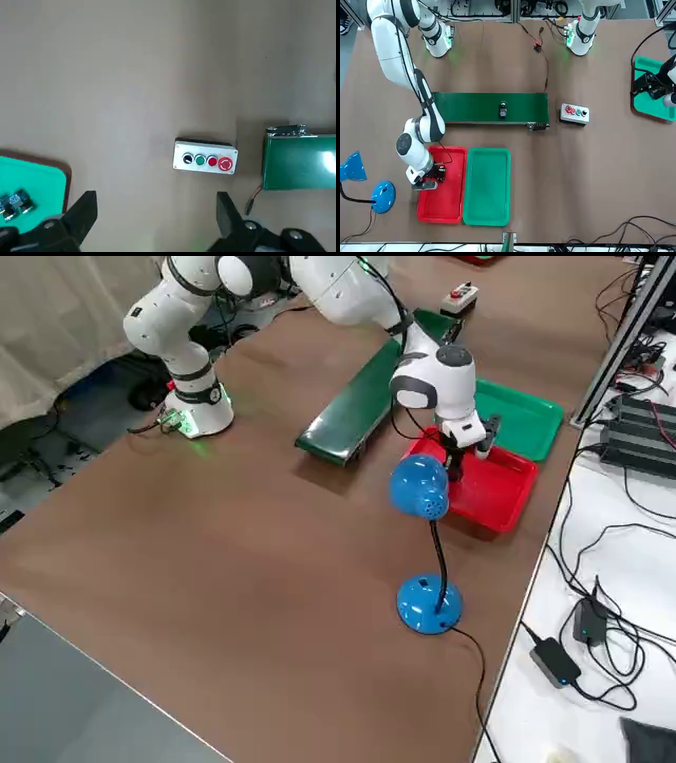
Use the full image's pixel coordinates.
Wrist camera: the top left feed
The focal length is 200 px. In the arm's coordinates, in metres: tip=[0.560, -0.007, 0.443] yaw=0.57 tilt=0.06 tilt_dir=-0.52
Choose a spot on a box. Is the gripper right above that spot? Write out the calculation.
Box: at (205, 156)
Going straight down, the gripper lands at: (163, 118)
Error right in the picture ≈ 0.109 m
Error up in the picture ≈ -0.096 m
Picture right, in the arm's axes = (cos(yaw), sin(yaw)) = (cos(0.57), sin(0.57)) = (0.842, 0.540)
Picture up, in the arm's axes = (-sin(yaw), cos(yaw)) = (-0.540, 0.842)
Move = error right · picture right + error up · picture up = 0.109 · (0.842, 0.540) + (-0.096) · (-0.540, 0.842) = (0.144, -0.022) m
Goal = tip + move = (0.560, -0.007) + (0.144, -0.022) = (0.704, -0.029) m
Length of the move = √(0.144² + (-0.022)²) = 0.146 m
Lined up (within 0.02 m)? 0.146 ≥ 0.02, so no
